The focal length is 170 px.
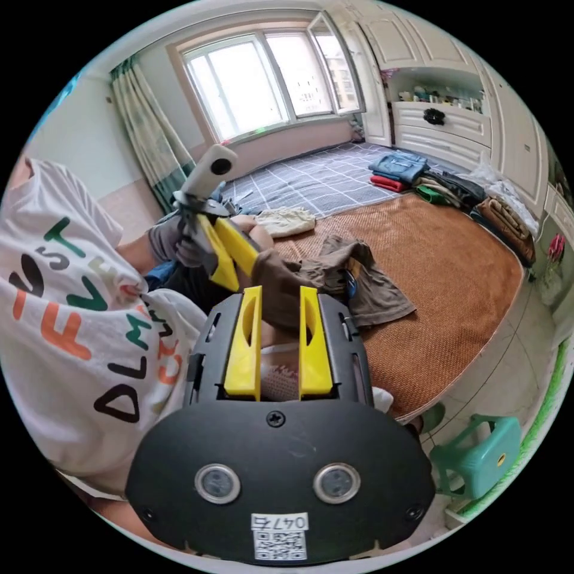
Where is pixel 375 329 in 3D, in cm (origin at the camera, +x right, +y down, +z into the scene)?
(17.7, 8.0, 31.4)

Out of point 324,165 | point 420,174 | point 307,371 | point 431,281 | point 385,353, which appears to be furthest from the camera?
point 324,165

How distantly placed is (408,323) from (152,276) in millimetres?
667

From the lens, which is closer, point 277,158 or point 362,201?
point 362,201

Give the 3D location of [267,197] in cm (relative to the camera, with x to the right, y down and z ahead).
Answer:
(-13.5, -58.5, 96.0)

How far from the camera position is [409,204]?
23.22 inches

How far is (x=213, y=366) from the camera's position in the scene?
0.214 feet

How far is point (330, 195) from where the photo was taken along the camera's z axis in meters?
0.775

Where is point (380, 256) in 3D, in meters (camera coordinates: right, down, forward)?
(0.265, -0.098, 0.439)

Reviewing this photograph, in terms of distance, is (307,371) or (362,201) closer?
(307,371)

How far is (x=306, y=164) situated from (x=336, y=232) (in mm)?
1264

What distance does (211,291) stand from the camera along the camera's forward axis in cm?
35.1

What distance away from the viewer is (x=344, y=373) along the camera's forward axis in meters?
0.064

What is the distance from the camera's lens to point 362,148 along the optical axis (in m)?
1.389

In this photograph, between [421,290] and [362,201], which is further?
[362,201]

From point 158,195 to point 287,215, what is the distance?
1.623m

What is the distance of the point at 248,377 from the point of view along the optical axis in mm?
63

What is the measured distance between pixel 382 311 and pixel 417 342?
0.101m

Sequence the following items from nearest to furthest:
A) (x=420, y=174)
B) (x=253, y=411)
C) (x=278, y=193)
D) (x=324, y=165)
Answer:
(x=253, y=411) < (x=420, y=174) < (x=278, y=193) < (x=324, y=165)

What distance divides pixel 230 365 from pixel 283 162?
2.150 metres

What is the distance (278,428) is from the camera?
42 millimetres

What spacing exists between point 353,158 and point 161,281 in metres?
1.720

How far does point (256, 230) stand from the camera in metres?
0.442
